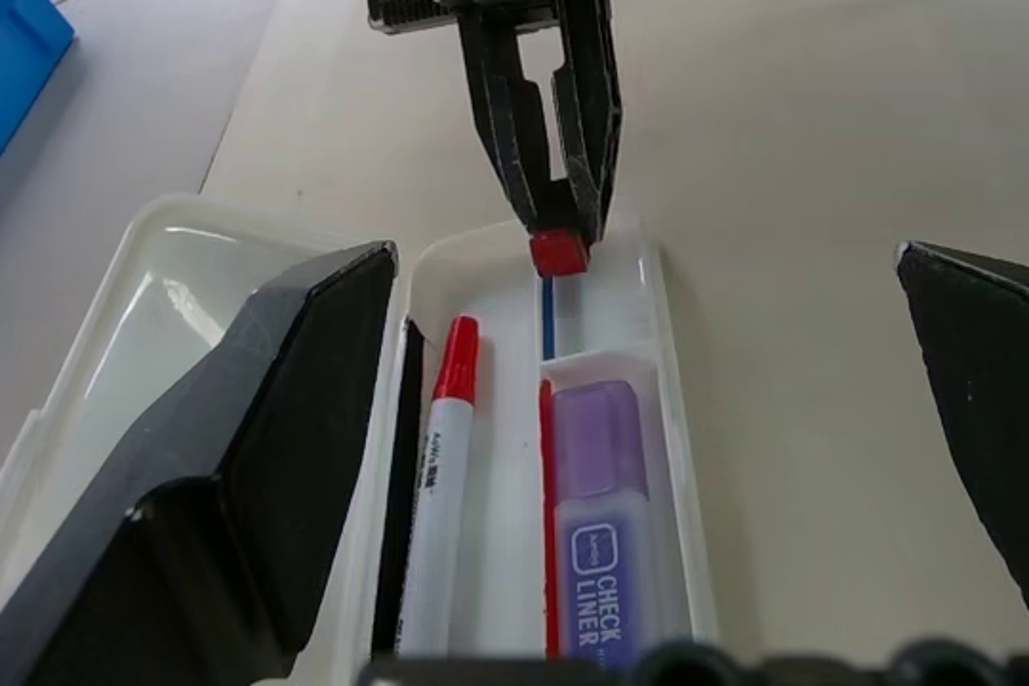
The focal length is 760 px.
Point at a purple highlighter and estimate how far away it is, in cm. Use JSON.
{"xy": [601, 515], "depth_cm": 19.5}
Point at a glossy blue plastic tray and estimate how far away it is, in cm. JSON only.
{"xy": [25, 37], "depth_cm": 53.3}
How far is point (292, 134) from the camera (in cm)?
39.3
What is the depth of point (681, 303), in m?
0.243
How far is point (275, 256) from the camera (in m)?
0.264
